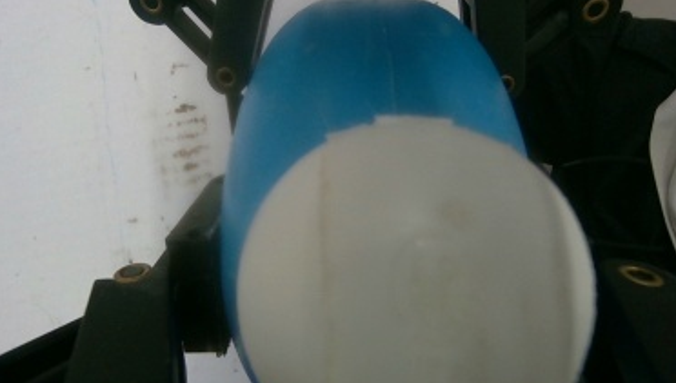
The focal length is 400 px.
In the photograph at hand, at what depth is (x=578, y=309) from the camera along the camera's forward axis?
0.06 meters

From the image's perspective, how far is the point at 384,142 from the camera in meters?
0.07

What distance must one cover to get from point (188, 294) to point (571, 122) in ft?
1.44

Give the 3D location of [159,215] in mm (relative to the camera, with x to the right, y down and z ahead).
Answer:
(-138, 18, 297)

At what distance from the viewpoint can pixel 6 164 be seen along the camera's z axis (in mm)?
296

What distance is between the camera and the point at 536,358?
6.1 cm

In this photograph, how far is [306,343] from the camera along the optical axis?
0.06m

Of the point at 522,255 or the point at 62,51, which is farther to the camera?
the point at 62,51

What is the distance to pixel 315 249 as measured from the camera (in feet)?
0.20

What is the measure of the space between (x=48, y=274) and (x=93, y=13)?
20.9 cm

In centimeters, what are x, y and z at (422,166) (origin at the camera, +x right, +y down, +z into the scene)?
(1.3, -0.4, 6.3)

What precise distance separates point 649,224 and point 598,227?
41 millimetres

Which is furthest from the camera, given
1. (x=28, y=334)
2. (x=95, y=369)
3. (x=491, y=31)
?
(x=28, y=334)

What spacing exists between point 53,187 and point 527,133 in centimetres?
45.6

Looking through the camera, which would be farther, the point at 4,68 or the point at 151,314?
the point at 4,68

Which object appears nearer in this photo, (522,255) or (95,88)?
(522,255)

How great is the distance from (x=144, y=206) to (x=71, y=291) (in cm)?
8.7

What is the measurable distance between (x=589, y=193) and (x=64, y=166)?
0.50 m

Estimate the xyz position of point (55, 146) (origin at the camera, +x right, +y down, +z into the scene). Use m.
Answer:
(-0.222, -0.036, 0.297)

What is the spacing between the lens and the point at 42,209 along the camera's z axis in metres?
0.30

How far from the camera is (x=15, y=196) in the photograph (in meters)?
0.30

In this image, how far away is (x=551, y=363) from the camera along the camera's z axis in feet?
0.20

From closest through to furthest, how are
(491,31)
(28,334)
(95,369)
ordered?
(95,369), (491,31), (28,334)
